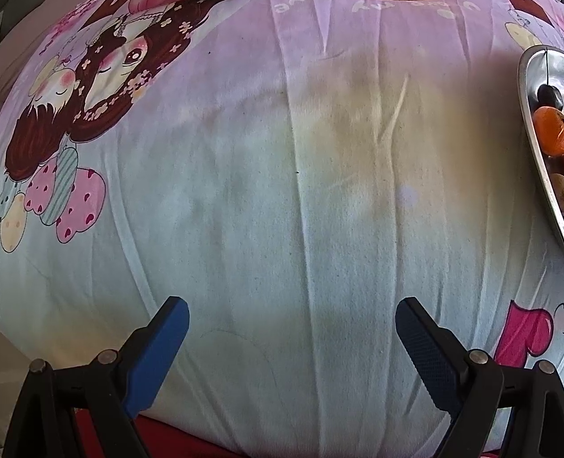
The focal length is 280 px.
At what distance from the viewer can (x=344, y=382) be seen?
0.417ft

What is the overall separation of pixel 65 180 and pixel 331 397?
0.266 m

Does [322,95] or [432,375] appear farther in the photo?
[322,95]

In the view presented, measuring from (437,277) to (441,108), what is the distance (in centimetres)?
11.1

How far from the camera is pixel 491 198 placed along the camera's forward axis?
0.131 meters

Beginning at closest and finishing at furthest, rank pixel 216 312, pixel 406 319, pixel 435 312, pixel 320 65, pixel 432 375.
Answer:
1. pixel 432 375
2. pixel 406 319
3. pixel 435 312
4. pixel 216 312
5. pixel 320 65

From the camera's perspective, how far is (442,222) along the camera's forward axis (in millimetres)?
134

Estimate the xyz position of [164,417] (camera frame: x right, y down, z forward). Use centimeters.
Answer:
(-7.9, 12.5, 13.8)

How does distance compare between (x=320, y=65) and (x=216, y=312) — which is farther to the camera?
(x=320, y=65)

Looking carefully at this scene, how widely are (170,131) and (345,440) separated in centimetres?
23.0

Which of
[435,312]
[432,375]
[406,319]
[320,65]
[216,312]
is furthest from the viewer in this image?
[320,65]

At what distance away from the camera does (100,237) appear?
6.65 inches

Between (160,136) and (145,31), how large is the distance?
0.159 meters

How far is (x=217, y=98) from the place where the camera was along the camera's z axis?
6.86 inches

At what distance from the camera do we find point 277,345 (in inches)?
5.39

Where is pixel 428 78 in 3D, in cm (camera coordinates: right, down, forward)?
(10.3, -10.7, 15.2)

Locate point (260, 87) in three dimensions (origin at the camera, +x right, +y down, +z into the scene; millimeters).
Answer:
(-16, -97, 170)

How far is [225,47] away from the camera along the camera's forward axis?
18.3 centimetres

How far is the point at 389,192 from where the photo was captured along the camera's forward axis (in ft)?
0.471

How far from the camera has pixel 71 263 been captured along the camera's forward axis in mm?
170

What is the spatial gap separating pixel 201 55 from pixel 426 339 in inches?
9.46

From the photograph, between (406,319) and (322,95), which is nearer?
(406,319)

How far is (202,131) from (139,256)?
0.302 ft
